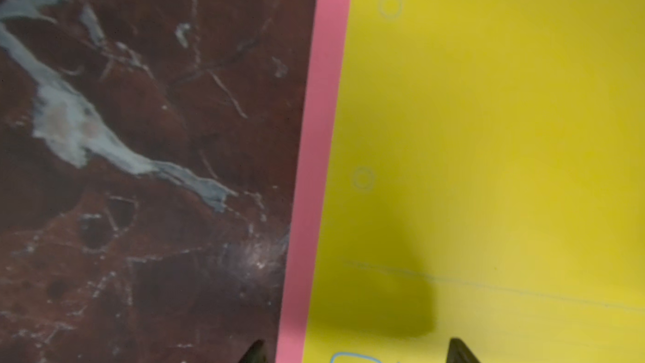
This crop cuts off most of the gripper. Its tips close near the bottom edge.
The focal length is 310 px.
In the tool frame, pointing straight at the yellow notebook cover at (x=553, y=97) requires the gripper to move up.
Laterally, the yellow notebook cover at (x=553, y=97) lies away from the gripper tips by 6.2 cm right.
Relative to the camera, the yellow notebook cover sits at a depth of 9.7 cm.
